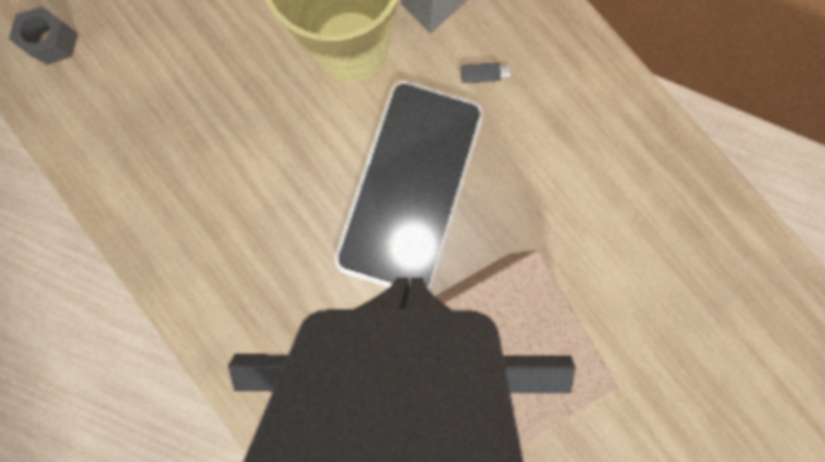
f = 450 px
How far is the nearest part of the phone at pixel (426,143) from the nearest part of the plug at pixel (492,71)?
14 millimetres.
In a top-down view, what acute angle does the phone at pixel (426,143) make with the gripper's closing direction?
73 deg.
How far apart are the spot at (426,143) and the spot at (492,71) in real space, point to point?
75 millimetres.
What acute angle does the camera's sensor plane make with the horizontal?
5 deg.
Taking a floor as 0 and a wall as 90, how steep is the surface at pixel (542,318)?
0 deg.
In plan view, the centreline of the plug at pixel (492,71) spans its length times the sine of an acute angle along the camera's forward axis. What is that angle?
5 deg.
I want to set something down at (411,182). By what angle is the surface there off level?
0 deg.
